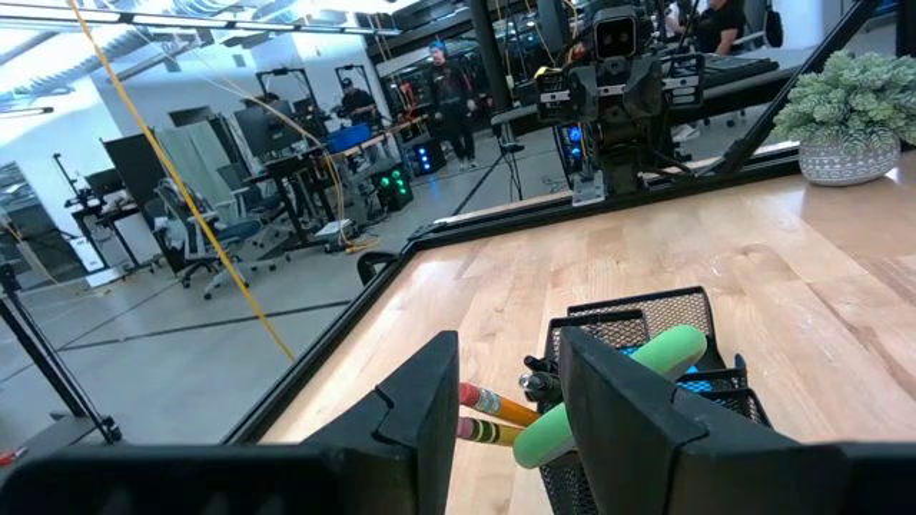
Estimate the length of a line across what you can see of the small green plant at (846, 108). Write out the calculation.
Physical size ~ 11.5 cm
Edges: (844, 150), (849, 53)
Size in the image = sqrt((849 - 844)**2 + (150 - 53)**2) = 97 px
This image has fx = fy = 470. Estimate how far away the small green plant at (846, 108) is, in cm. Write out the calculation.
Distance from the camera = focal length * physical size / size in the image = 470 * 11.5 / 97 = 55.7 cm
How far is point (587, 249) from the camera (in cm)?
60.9
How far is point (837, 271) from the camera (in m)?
0.403
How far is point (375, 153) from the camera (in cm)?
532.5
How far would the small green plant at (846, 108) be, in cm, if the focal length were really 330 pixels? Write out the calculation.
Distance from the camera = focal length * physical size / size in the image = 330 * 11.5 / 97 = 39.1 cm
